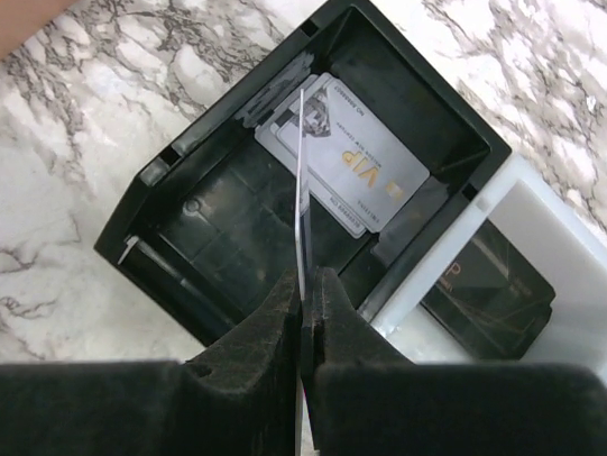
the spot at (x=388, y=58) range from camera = 247 mm
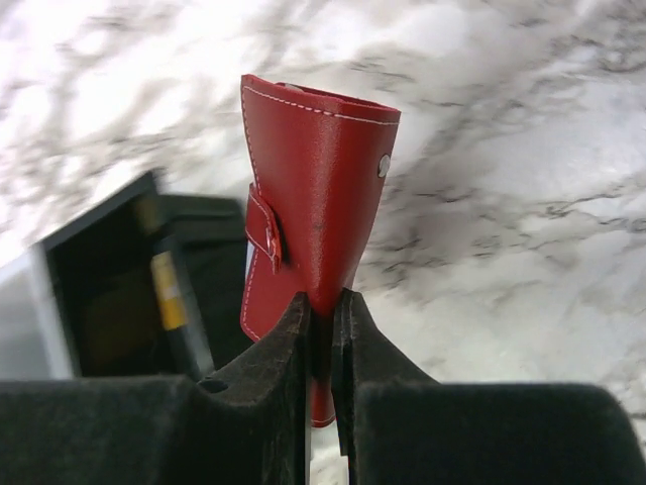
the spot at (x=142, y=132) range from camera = 354 mm
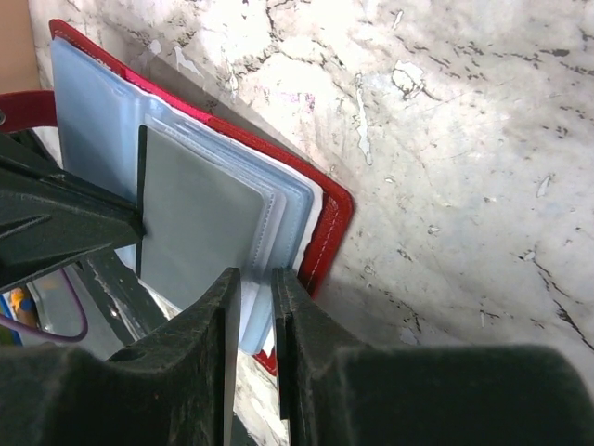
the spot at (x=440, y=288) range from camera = 109 mm
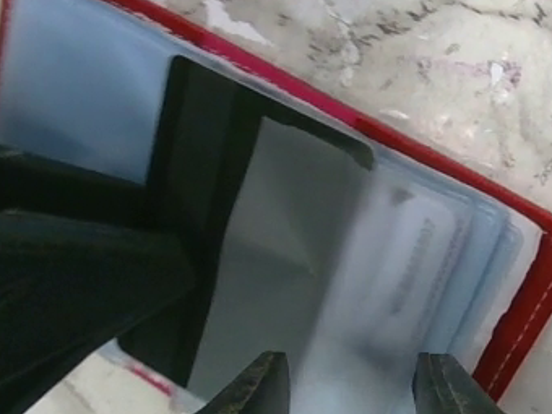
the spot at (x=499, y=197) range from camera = 147 mm
